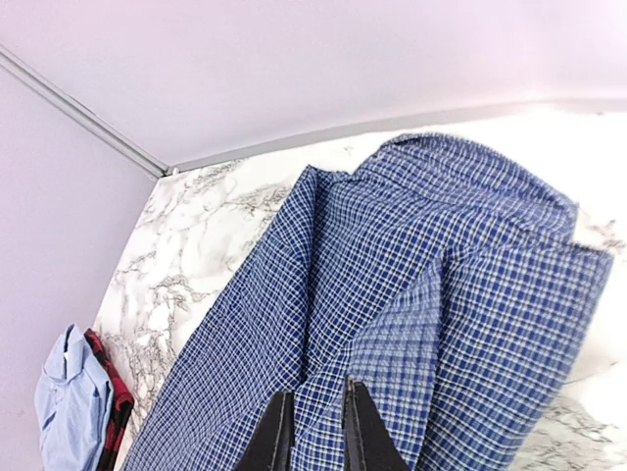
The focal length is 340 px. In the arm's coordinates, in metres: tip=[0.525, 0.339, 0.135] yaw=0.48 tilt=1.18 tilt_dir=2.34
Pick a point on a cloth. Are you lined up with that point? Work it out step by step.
Cloth: pixel (423, 275)
Going straight down, the gripper lands at: (406, 415)
Error right in the picture ~ 0.020 m
Error up in the picture ~ 0.083 m
Picture right, in the arm's axes = (cos(yaw), sin(yaw)) = (cos(0.48), sin(0.48)) = (0.887, 0.462)
Picture up, in the arm's axes = (-sin(yaw), cos(yaw)) = (-0.462, 0.887)
Move = error right * picture right + error up * picture up = 0.020 * (0.887, 0.462) + 0.083 * (-0.462, 0.887) = (-0.021, 0.083) m
Target = tip + move = (0.525, 0.339) + (-0.021, 0.083) = (0.504, 0.422) m
Length of the move = sqrt((-0.021)**2 + 0.083**2) = 0.086 m
Lined up (within 0.02 m)? 0.086 >= 0.02, so no
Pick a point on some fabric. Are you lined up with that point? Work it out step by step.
Fabric: pixel (122, 399)
Going straight down, the gripper lands at: (406, 415)
Error right in the picture ~ -0.360 m
Error up in the picture ~ 0.027 m
Picture right, in the arm's axes = (cos(yaw), sin(yaw)) = (cos(0.48), sin(0.48)) = (0.887, 0.462)
Picture up, in the arm's axes = (-sin(yaw), cos(yaw)) = (-0.462, 0.887)
Move = error right * picture right + error up * picture up = -0.360 * (0.887, 0.462) + 0.027 * (-0.462, 0.887) = (-0.332, -0.142) m
Target = tip + move = (0.525, 0.339) + (-0.332, -0.142) = (0.193, 0.197) m
Length of the move = sqrt((-0.332)**2 + (-0.142)**2) = 0.361 m
Lined up (within 0.02 m)? 0.361 >= 0.02, so no
